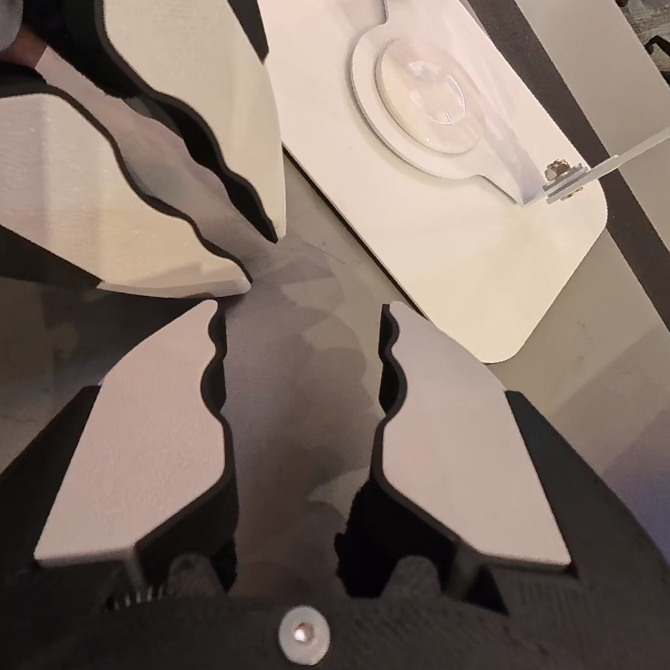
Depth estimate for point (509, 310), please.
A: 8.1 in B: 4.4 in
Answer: A
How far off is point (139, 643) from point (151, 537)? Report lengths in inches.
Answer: 0.6 in.
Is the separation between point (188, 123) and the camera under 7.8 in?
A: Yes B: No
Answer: A
